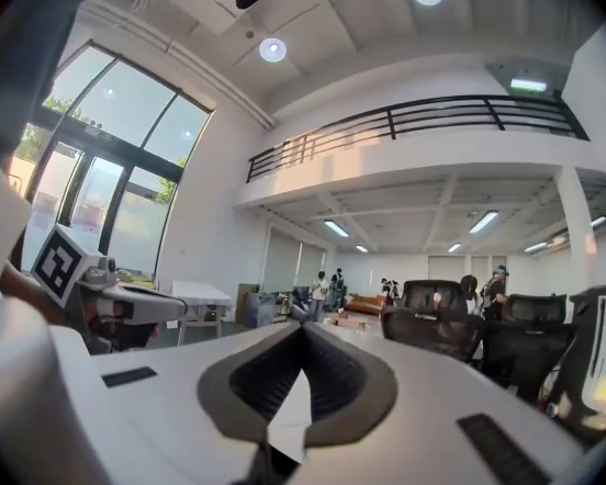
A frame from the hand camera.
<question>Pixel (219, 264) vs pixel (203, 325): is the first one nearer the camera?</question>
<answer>no</answer>
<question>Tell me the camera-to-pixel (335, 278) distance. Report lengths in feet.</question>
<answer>20.2</answer>
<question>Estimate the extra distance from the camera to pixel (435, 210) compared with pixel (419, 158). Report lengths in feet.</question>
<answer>3.3</answer>
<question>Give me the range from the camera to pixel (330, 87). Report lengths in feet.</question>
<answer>8.7</answer>
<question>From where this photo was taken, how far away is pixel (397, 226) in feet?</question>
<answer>12.7</answer>
